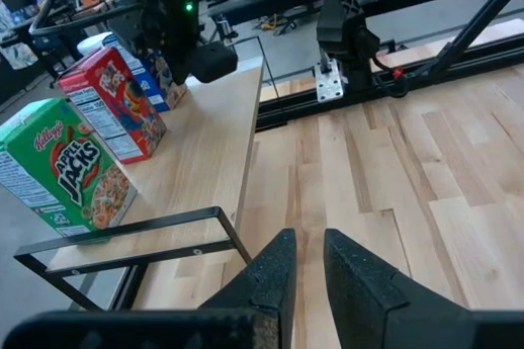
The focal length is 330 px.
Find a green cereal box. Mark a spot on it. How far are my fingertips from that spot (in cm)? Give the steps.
Where the fingertips would meet: at (310, 242), depth ≈ 11.0 cm
Green cereal box: at (41, 156), depth ≈ 26.4 cm
Forward = object depth − fingertip depth = 26.4 − 11.0 = 15.4 cm
Right of the fingertips ≈ -20.4 cm
Down from the fingertips ≈ -4.3 cm
Distance = √(forward² + right² + down²) = √(15.4² + (-20.4)² + (-4.3)²) = 25.9 cm
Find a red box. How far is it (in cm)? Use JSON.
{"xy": [100, 86], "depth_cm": 35.5}
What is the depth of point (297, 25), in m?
3.661
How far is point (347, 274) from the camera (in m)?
0.078
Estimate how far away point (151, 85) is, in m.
0.474
